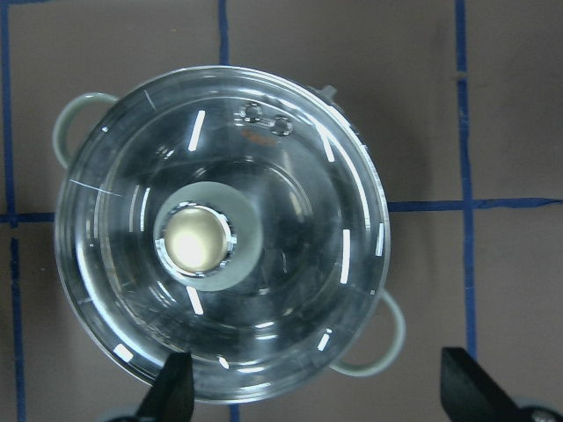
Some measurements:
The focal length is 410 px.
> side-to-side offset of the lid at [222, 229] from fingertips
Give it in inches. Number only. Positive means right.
-1.8
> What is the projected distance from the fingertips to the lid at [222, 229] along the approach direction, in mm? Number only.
76
